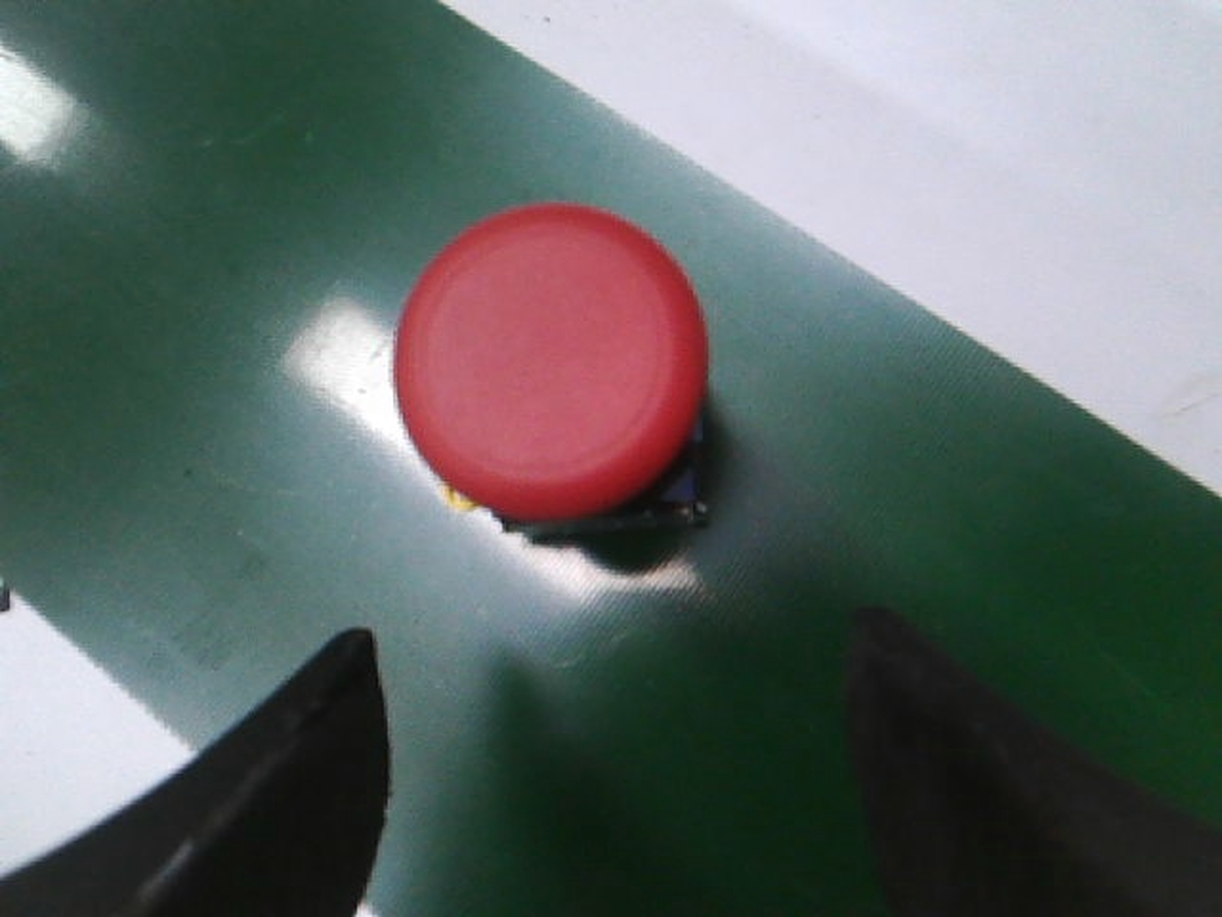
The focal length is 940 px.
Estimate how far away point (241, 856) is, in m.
0.074
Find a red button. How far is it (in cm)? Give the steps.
Pixel: (554, 352)
Opposite edges: (551, 205), (551, 518)
Size in the image = 518 − 205 = 313 px
Real size ≈ 3.8 cm
Depth = focal length × real size / size in the image = 940 × 3.8 / 313 = 11.4 cm
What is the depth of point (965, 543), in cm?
17.2
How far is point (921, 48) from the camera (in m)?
0.268
